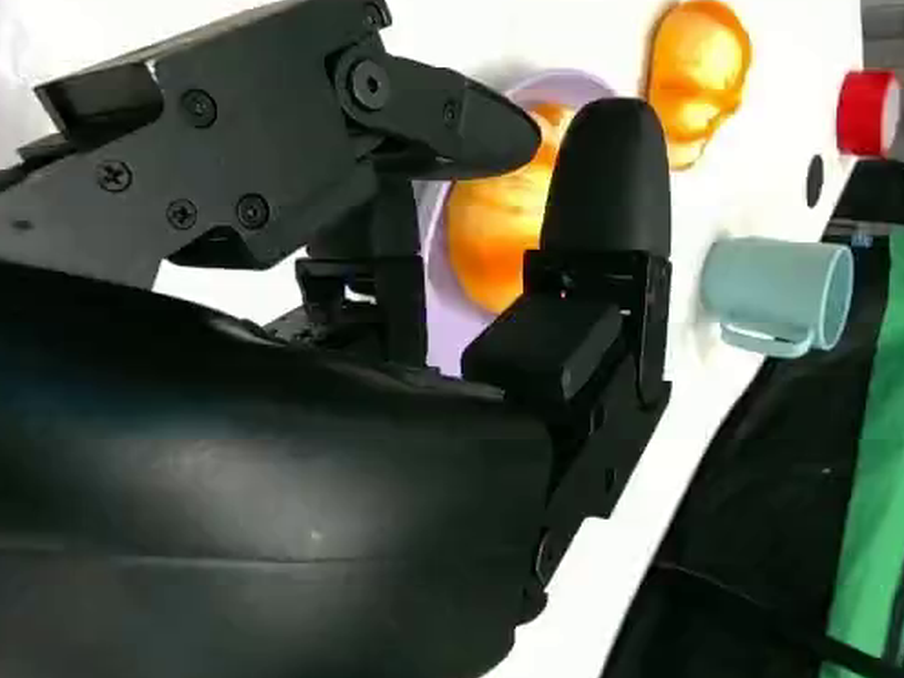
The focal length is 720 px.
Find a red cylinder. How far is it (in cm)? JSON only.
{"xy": [868, 112], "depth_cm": 77.2}
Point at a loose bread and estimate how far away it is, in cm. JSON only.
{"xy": [697, 73], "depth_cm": 42.5}
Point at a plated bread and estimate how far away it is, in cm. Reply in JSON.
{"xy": [496, 217], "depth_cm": 29.3}
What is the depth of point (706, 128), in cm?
44.4
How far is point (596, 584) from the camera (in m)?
0.49
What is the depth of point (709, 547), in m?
0.93
